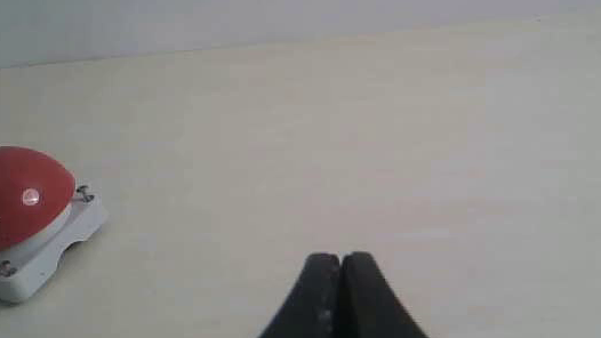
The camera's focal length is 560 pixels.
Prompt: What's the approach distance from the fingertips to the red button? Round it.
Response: approx. 21 centimeters

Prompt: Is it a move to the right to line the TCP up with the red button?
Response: no

